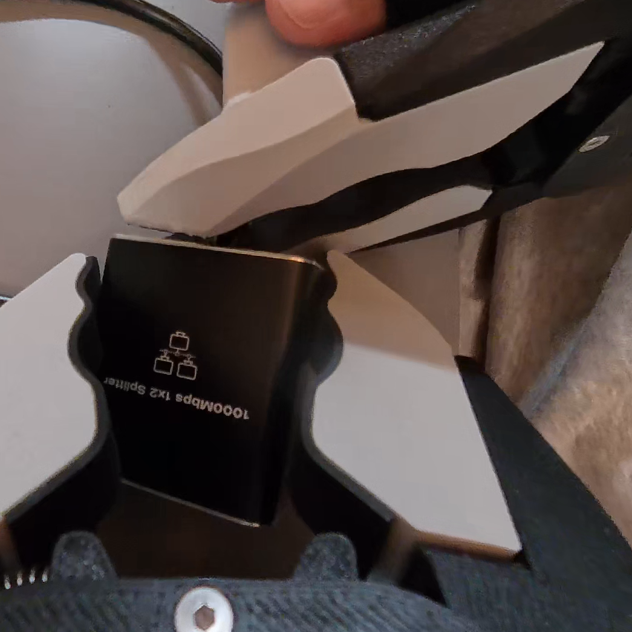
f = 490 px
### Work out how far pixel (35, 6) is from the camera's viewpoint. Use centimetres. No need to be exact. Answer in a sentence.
Pixel (35, 6) lies at roughly 14cm from the camera.

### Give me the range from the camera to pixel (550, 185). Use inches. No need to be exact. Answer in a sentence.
Relative to the camera, pixel (550, 185) sits at a depth of 6in.

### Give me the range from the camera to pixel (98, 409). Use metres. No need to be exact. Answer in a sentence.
Looking through the camera, pixel (98, 409) is about 0.07m away.

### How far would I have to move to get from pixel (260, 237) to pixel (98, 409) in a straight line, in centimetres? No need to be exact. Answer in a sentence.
Measured in 3D, the distance from pixel (260, 237) to pixel (98, 409) is 7cm.

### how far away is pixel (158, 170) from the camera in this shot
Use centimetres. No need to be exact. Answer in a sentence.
Seen from the camera, pixel (158, 170) lies at a depth of 10cm.

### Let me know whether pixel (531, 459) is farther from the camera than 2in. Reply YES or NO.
YES

